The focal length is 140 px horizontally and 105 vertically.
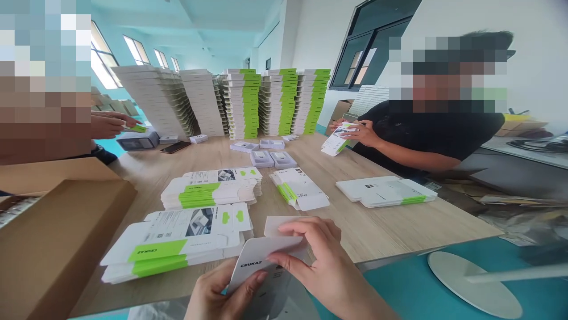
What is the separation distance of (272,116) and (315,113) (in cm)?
27.2

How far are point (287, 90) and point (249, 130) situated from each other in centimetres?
34.8

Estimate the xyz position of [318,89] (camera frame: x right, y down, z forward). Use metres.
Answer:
(0.185, -0.523, 0.814)

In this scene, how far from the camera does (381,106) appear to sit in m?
0.86

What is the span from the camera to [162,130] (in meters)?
0.68

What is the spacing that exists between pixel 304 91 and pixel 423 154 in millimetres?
651

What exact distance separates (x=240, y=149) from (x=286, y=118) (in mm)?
408

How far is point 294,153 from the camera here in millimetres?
742

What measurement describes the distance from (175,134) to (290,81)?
0.77m

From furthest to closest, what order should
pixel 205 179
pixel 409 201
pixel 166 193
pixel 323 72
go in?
pixel 323 72, pixel 409 201, pixel 205 179, pixel 166 193

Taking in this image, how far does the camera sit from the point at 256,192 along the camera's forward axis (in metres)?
0.39

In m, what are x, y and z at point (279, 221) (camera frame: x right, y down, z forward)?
(-0.008, 0.117, 0.203)

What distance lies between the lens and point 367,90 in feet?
6.59

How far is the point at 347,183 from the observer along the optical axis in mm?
545

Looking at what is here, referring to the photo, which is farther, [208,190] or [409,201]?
[409,201]

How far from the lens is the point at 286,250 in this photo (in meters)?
0.20

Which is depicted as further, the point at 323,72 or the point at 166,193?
the point at 323,72

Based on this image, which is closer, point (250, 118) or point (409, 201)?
point (409, 201)

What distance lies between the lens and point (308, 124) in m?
0.97

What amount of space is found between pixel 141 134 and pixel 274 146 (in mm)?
732

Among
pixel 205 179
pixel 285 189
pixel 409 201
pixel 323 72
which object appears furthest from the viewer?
pixel 323 72

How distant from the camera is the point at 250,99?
695mm

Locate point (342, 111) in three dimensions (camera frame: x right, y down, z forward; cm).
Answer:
(88.2, -100.3, 235.4)
